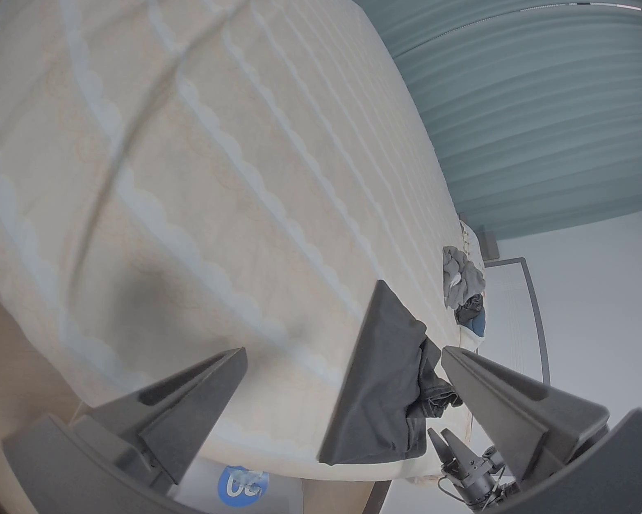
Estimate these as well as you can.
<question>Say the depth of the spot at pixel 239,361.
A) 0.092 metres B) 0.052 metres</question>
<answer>A)</answer>
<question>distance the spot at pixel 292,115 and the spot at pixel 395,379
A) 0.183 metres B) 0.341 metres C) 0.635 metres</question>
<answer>B)</answer>
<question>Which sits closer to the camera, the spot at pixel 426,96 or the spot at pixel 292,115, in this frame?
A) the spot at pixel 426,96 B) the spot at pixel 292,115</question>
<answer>B)</answer>
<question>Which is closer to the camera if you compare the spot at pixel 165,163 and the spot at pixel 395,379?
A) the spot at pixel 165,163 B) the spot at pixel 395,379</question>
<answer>A)</answer>
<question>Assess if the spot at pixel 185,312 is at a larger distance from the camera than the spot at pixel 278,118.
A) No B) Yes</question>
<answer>A)</answer>
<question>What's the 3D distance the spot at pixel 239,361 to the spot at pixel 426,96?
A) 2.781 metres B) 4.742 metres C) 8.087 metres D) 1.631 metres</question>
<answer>D)</answer>
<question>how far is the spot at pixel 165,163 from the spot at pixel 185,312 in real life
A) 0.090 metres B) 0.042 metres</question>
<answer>A)</answer>
